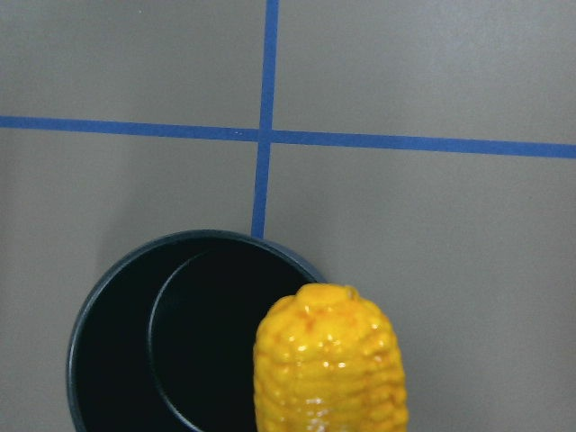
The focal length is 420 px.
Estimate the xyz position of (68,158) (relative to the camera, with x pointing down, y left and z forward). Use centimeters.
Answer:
(-4.6, 18.2, 34.5)

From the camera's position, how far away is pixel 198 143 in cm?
33.1

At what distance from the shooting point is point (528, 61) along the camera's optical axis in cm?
30.2

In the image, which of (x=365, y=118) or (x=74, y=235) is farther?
(x=74, y=235)

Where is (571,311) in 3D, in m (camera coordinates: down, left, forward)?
(0.069, -0.201, 0.293)

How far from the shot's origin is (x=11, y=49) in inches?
13.98

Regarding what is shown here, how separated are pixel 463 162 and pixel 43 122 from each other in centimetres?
34.0

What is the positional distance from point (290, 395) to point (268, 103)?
231 millimetres

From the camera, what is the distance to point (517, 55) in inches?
11.94

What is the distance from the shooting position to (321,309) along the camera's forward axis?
0.545ft

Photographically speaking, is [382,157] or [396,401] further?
[382,157]

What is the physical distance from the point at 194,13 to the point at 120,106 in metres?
0.097

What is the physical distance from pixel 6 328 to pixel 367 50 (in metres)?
0.372

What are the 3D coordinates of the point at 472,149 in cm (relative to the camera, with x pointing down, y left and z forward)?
(-4.8, -13.6, 30.5)

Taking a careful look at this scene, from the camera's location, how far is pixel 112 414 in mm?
274

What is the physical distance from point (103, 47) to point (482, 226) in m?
0.333

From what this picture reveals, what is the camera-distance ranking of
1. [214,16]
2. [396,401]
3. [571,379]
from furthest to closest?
[214,16], [571,379], [396,401]

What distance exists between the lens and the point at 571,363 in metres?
0.293

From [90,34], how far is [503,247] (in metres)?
0.368

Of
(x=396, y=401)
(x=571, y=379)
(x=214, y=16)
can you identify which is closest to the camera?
(x=396, y=401)

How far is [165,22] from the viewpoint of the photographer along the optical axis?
13.31 inches

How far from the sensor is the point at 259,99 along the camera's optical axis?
0.326m
